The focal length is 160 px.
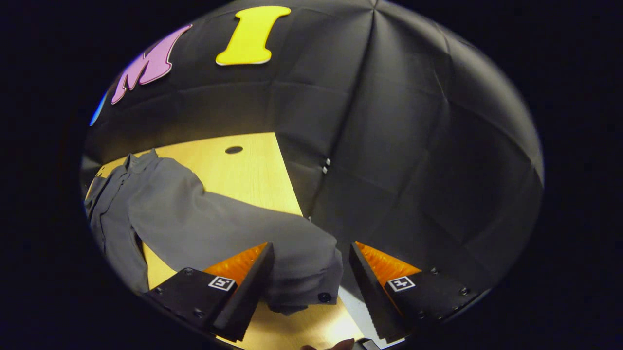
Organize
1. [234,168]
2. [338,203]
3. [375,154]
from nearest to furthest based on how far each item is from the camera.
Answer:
[234,168]
[375,154]
[338,203]

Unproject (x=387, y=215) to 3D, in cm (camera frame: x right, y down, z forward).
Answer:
(25.8, 14.2, 48.0)

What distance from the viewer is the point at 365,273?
0.09 m

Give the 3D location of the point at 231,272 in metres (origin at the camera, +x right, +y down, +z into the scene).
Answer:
(-0.056, 0.074, 0.079)

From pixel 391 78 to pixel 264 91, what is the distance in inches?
16.17

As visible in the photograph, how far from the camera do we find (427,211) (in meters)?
0.36

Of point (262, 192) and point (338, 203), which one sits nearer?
point (262, 192)

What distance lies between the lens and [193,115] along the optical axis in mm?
387

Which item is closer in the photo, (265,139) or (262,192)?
(262,192)

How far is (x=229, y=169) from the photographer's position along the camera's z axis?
34.7 centimetres

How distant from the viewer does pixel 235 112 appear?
1.502ft

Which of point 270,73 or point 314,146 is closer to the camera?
point 270,73

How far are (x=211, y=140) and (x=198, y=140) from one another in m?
0.06

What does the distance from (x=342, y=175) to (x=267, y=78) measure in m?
0.49

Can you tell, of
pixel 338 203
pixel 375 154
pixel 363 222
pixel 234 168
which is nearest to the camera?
pixel 234 168

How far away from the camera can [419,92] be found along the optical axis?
0.946ft

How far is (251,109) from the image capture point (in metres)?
0.47

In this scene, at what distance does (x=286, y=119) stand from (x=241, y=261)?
1.838ft

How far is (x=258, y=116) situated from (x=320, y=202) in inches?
20.18

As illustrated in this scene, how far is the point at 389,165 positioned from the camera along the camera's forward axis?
440 mm

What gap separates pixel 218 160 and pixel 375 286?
446 millimetres

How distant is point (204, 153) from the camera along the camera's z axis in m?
0.40

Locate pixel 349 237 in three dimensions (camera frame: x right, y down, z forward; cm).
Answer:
(16.7, 29.7, 63.9)
